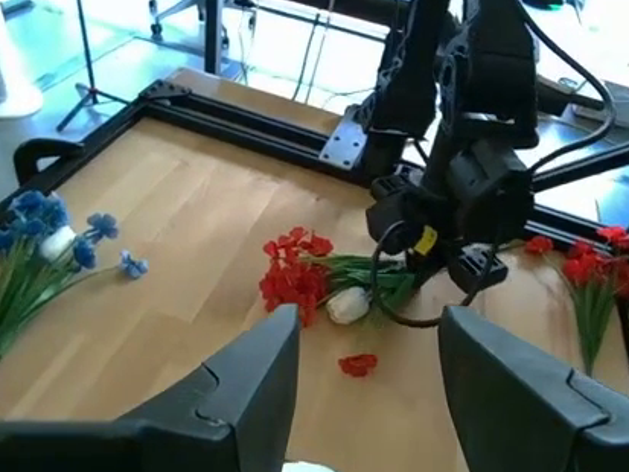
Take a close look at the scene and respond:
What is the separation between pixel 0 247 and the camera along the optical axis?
19.82 inches

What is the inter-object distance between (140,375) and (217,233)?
204 millimetres

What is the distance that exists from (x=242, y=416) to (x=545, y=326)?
0.606m

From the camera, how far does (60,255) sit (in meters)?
0.503

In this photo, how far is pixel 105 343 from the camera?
1.539 feet

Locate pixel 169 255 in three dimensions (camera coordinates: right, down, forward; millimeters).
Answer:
(-166, 22, 564)

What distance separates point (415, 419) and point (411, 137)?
1.202 feet

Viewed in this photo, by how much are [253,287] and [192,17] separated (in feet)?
10.192

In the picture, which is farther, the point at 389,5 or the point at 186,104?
the point at 389,5

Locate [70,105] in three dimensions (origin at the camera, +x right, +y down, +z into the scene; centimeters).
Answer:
(-112.8, -60.2, 227.6)

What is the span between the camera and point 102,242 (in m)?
0.558

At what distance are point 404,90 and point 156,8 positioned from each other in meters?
2.963

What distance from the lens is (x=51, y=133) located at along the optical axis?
6.891ft

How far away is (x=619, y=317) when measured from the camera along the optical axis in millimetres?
625

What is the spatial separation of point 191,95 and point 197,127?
7.6 cm

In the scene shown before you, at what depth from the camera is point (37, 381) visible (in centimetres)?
43.0

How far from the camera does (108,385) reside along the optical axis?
439mm

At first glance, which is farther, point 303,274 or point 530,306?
point 530,306

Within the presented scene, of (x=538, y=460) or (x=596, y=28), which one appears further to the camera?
(x=596, y=28)

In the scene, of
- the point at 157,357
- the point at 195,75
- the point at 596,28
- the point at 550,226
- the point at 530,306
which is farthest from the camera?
the point at 596,28

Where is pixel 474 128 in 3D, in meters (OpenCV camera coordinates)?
(0.136, -0.091, 0.421)

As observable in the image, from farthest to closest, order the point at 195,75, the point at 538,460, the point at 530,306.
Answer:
the point at 195,75
the point at 530,306
the point at 538,460

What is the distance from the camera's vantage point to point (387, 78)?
0.623 metres
